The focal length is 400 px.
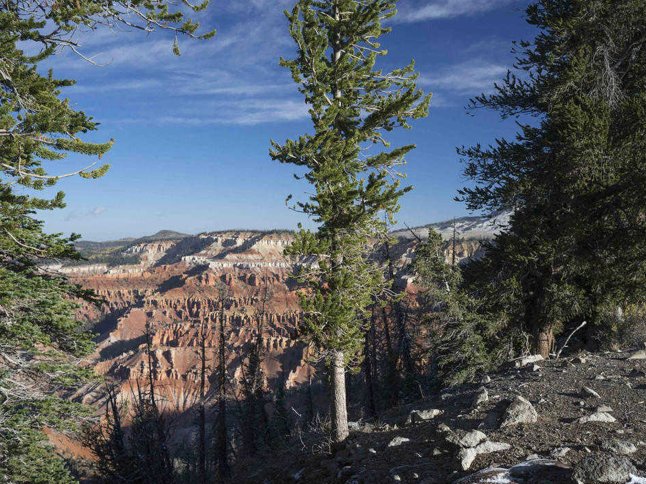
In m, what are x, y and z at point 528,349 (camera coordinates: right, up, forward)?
(6.67, -3.49, 12.94)

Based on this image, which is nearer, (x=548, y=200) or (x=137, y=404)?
(x=548, y=200)

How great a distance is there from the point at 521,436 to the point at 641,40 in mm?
12373

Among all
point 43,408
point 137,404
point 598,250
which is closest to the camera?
point 43,408

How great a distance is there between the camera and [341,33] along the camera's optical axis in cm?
992

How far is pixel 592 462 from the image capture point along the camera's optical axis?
3901 mm

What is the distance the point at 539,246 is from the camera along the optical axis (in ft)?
37.4

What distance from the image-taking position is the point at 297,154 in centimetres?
893

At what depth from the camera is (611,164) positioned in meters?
10.9

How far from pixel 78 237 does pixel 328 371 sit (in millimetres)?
6473

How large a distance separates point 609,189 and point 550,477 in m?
9.71

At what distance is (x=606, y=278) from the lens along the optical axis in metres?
11.4

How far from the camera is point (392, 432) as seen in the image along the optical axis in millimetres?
8288

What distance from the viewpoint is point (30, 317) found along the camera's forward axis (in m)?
8.19

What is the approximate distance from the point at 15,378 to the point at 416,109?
35.4 ft

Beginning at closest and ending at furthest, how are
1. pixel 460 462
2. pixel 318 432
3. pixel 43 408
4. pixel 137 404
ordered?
pixel 460 462 < pixel 43 408 < pixel 318 432 < pixel 137 404

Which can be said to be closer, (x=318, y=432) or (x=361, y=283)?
(x=361, y=283)

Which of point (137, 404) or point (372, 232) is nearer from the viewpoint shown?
point (372, 232)

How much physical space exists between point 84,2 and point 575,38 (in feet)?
42.8

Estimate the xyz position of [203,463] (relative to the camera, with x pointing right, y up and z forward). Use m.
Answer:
(-9.05, -16.89, 30.37)

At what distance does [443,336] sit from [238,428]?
2252 inches

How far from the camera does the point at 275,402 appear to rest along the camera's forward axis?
155 ft

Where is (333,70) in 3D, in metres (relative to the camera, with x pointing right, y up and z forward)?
(0.26, 4.09, 9.60)
